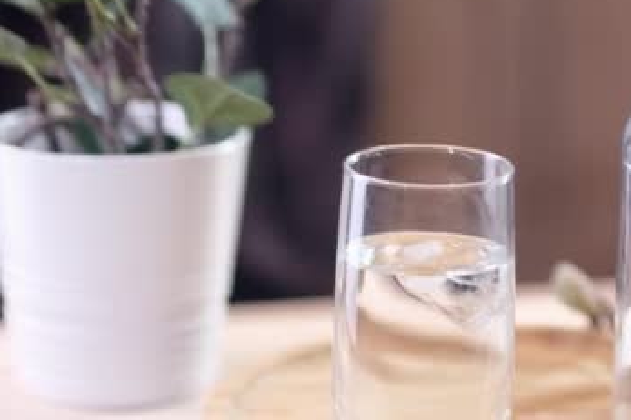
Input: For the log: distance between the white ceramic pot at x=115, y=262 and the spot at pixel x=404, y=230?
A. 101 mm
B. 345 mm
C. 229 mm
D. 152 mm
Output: D. 152 mm
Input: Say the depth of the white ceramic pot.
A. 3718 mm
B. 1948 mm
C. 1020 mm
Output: C. 1020 mm
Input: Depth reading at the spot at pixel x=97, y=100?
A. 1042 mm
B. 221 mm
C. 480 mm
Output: A. 1042 mm
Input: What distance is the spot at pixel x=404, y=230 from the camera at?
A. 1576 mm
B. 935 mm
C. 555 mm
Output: B. 935 mm
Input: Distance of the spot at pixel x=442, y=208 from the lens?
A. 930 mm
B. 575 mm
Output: A. 930 mm
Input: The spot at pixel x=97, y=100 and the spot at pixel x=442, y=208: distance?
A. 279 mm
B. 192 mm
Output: B. 192 mm
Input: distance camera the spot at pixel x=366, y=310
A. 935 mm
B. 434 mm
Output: A. 935 mm
